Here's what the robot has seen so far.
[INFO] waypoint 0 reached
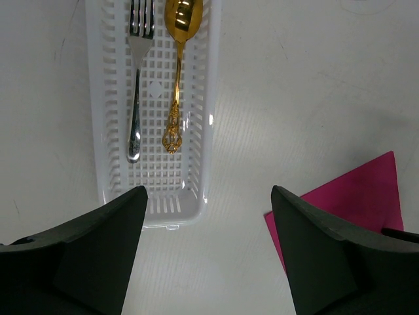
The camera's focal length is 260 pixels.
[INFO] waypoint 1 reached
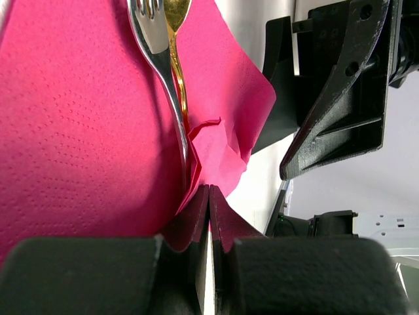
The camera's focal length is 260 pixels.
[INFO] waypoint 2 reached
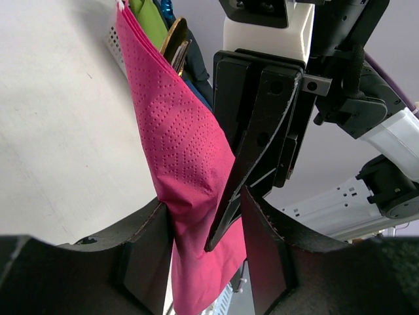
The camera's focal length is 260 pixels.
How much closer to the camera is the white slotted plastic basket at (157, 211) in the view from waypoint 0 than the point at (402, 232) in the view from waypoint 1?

11.5 cm

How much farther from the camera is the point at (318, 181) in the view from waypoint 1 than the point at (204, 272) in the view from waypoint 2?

59.6 cm

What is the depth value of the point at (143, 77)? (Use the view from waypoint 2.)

about 10.4 cm

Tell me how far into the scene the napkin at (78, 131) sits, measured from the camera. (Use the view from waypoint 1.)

about 7.6 cm

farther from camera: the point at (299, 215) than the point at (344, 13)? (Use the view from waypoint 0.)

nope

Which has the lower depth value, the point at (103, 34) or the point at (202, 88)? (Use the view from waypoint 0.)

the point at (103, 34)

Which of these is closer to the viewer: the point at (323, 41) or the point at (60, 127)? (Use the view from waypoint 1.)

the point at (60, 127)

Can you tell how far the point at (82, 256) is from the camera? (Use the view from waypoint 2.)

about 4.4 cm

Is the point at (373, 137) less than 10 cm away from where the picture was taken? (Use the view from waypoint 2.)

nope

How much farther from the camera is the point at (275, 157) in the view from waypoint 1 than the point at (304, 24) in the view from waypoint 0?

15.4 cm

